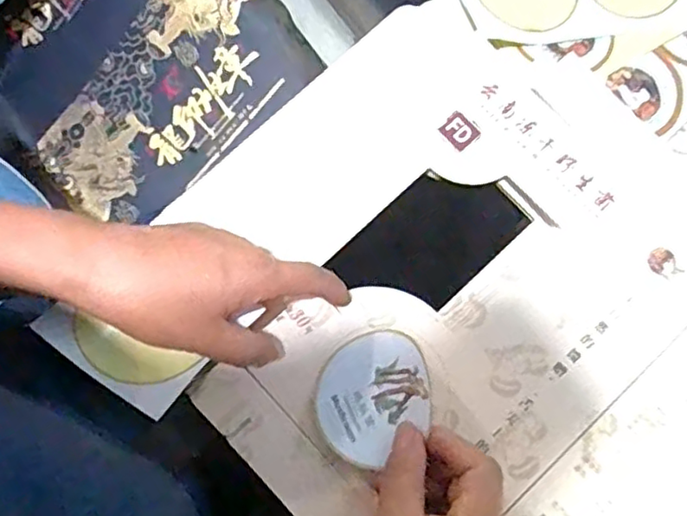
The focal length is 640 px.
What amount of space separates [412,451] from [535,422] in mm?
88

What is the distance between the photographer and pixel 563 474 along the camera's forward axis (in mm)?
369

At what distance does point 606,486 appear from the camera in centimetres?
36.7

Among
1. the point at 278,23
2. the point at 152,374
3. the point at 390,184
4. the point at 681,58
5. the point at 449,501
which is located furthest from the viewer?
the point at 278,23

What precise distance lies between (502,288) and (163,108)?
0.612 meters

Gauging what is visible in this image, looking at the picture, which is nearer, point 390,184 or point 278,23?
point 390,184

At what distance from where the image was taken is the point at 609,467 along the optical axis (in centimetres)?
36.9

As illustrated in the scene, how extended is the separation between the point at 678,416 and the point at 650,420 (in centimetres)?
1.7

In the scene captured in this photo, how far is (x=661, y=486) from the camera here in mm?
369

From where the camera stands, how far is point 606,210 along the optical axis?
400 millimetres

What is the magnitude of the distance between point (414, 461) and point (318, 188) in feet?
0.582

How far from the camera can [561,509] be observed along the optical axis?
0.366m

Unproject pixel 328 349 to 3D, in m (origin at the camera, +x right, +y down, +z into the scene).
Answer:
(-0.009, 0.056, 0.388)

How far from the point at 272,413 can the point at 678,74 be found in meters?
0.399

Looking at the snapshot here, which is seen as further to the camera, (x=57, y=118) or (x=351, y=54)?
(x=57, y=118)

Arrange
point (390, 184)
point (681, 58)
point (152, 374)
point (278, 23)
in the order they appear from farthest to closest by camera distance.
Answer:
1. point (278, 23)
2. point (681, 58)
3. point (390, 184)
4. point (152, 374)

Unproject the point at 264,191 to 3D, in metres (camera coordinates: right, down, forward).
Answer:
(-0.051, -0.043, 0.413)

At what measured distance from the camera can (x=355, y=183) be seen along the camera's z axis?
1.338 feet

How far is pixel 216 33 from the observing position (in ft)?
2.737

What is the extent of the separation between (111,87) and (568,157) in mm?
659

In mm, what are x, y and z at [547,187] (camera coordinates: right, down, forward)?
(129, -45, 405)

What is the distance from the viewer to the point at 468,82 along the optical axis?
1.360 ft
